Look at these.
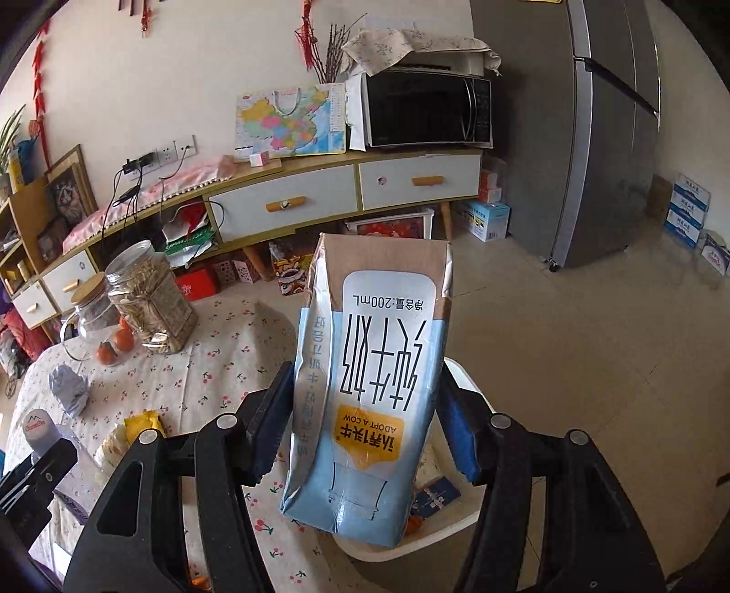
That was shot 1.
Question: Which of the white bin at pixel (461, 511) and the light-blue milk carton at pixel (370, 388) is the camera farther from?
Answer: white bin

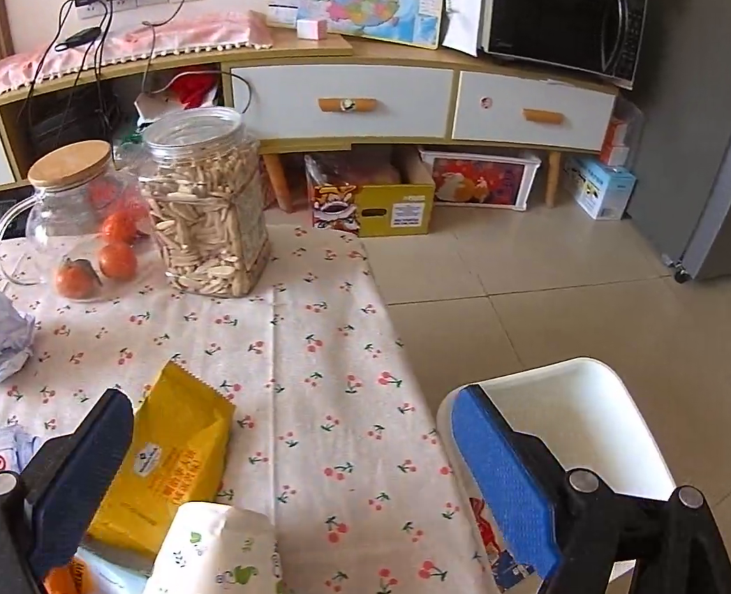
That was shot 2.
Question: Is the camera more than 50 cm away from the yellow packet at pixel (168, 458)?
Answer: Nope.

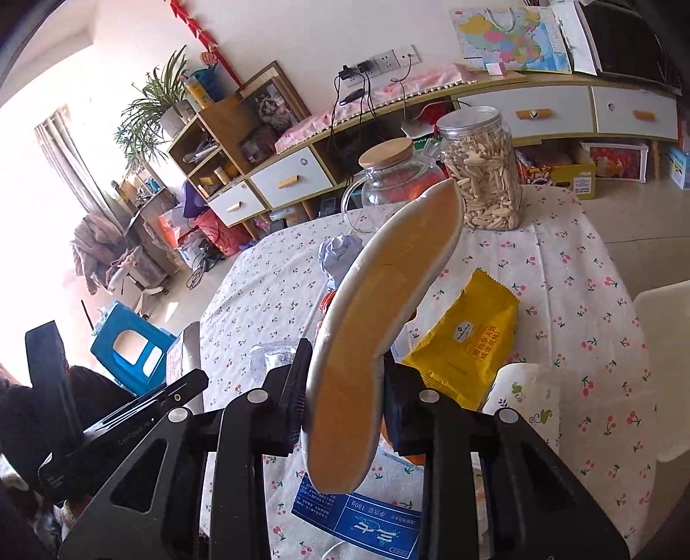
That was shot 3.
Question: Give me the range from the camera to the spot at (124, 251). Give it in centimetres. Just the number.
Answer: 186.9

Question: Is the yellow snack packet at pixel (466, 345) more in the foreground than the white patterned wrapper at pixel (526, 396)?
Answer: Nope.

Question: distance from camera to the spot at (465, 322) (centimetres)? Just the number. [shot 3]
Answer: 22.4

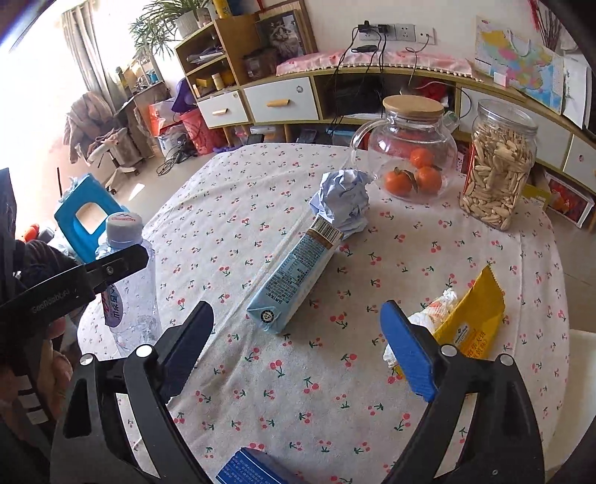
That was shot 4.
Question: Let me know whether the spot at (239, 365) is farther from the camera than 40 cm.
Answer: Nope.

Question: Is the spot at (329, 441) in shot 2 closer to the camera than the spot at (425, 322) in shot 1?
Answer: Nope.

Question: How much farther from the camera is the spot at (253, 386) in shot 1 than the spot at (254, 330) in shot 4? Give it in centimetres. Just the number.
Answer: 7.6

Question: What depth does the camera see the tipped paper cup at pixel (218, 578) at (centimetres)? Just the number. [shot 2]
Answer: 16.5

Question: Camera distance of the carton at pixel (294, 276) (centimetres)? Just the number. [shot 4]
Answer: 20.3

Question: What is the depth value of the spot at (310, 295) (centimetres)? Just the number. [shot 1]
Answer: 10.7

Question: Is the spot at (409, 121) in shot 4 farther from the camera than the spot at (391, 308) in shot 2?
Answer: Nope.

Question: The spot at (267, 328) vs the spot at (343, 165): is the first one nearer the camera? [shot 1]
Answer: Yep.

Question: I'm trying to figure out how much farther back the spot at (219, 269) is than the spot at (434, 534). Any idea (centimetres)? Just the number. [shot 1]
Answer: 80.2

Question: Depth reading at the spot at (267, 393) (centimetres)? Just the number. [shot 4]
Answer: 18.2

